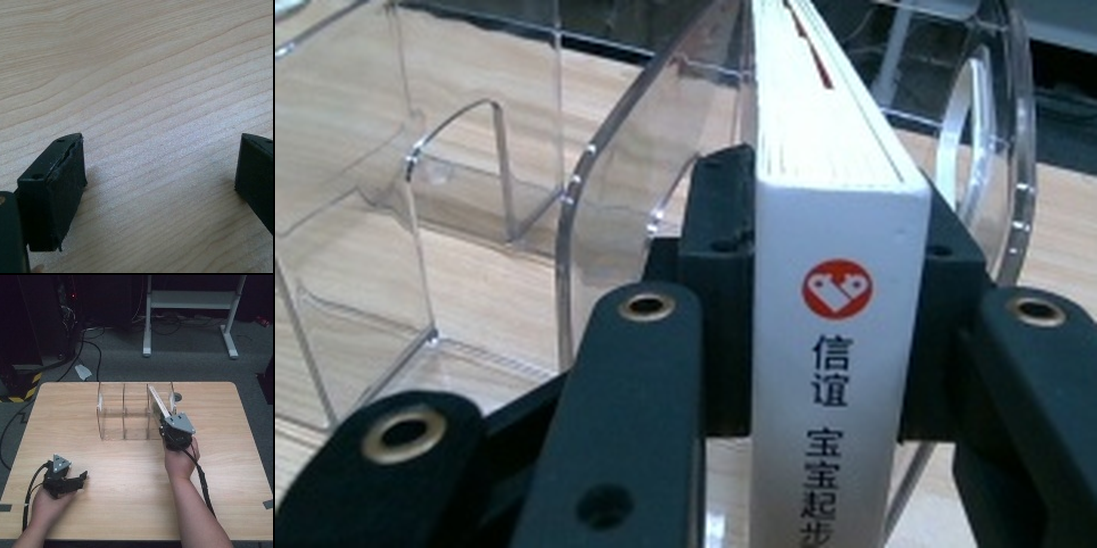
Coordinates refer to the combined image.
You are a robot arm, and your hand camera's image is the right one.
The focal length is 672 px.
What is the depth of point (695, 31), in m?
0.175
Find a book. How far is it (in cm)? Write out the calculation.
Location: (836, 185)
Edge pixels: (754, 263), (923, 263)
Size in the image = 923 - 754 = 169 px
Physical size ≈ 1.8 cm
Distance = focal length × physical size / size in the image = 672 × 1.8 / 169 = 7.2 cm
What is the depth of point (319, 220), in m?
0.171
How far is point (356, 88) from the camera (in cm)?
17.3
